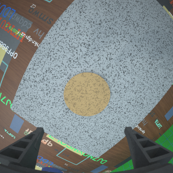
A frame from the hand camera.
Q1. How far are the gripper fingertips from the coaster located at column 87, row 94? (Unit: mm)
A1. 102 millimeters

